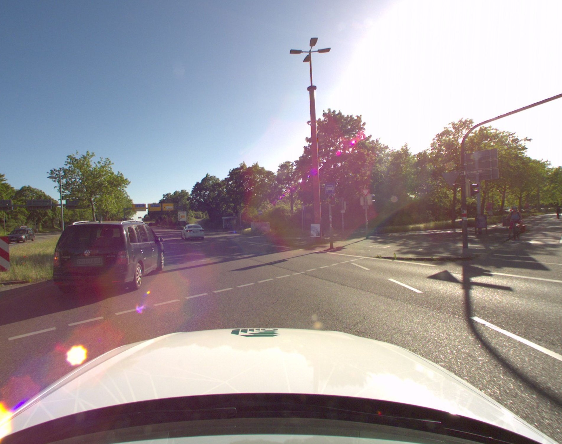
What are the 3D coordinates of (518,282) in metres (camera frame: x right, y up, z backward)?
(5.14, -1.30, -6.88)

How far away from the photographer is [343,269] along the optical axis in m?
8.78

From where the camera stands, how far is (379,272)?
834 centimetres

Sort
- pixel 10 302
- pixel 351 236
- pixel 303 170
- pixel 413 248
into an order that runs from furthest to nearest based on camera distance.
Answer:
1. pixel 303 170
2. pixel 351 236
3. pixel 413 248
4. pixel 10 302

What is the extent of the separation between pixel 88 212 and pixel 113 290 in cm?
3904

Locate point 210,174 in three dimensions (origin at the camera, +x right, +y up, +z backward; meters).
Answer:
(-16.73, 11.07, -65.40)

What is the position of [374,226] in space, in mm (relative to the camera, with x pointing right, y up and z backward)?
(10277, -516, -33367)

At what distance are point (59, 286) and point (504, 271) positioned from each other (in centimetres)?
1049

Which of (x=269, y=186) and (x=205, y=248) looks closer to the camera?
(x=205, y=248)

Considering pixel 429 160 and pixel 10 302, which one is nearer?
pixel 10 302

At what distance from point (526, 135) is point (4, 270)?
56344 millimetres

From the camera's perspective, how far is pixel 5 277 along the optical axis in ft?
23.1

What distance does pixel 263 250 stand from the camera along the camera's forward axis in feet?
49.2

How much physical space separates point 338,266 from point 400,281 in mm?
2357

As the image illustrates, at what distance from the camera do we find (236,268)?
9.10 meters

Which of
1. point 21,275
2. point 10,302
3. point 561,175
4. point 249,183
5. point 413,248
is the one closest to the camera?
point 10,302

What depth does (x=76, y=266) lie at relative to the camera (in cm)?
505

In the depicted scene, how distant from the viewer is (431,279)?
23.6 feet

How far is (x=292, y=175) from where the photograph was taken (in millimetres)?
38071

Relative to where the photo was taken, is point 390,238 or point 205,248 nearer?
point 205,248

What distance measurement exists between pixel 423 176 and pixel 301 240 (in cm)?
2010

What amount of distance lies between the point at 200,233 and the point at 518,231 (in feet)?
70.5

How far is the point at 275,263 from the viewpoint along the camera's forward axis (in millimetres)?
10290
